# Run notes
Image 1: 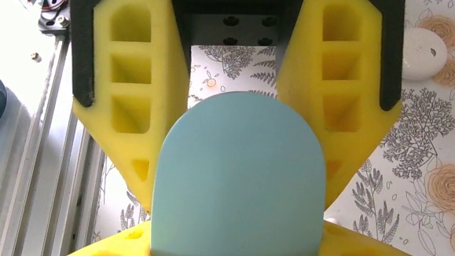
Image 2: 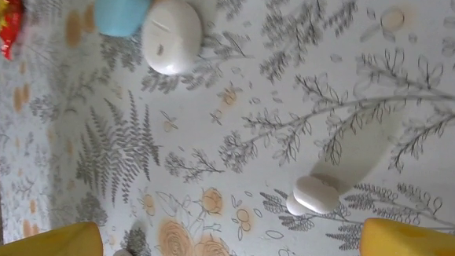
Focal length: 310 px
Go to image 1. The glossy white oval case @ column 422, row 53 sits 25.8cm from the gripper's fingertips.
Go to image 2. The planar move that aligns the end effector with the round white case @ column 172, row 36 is 3.5cm to the left and 3.8cm up.
